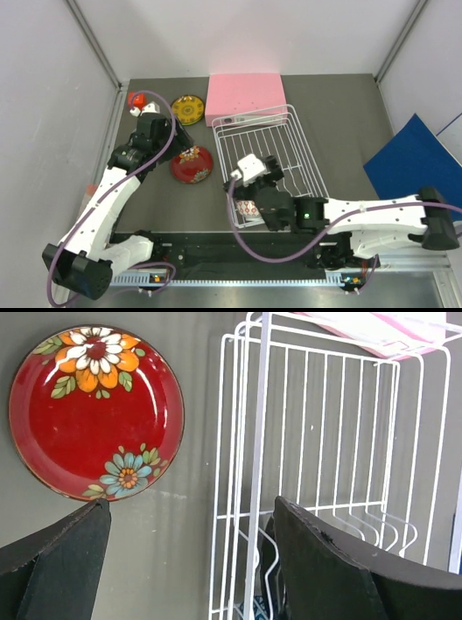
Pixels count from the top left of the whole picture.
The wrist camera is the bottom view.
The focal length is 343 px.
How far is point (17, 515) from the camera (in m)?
0.306
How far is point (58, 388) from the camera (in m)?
0.300
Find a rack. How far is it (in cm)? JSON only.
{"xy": [315, 470], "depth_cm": 44.2}
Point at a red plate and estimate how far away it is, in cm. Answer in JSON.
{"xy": [96, 411], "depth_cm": 31.6}
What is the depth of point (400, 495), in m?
0.519
